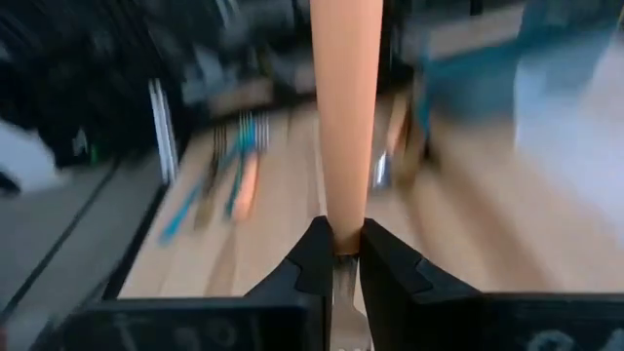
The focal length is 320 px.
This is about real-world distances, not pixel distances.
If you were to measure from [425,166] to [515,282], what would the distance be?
16.2 cm

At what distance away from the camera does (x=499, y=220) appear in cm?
29.2

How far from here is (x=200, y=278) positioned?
326mm

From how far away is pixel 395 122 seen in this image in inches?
18.02

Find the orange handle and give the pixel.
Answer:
(338, 239)

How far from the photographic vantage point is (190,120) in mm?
569

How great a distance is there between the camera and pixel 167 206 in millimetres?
439

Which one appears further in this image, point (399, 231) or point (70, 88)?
point (70, 88)

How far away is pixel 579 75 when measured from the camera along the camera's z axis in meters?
0.351

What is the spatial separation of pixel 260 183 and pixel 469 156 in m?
0.263

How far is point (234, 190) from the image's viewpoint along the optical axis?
0.428 metres

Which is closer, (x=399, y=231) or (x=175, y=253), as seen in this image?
(x=399, y=231)

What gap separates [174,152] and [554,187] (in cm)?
52.2

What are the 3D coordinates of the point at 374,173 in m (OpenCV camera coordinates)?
(0.070, -0.002, 0.388)

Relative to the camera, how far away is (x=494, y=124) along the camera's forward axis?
1.327 ft

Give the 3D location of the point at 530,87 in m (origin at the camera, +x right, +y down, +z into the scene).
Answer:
(0.234, -0.096, 0.344)

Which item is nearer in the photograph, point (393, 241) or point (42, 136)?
point (393, 241)

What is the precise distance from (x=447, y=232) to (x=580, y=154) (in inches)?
6.90
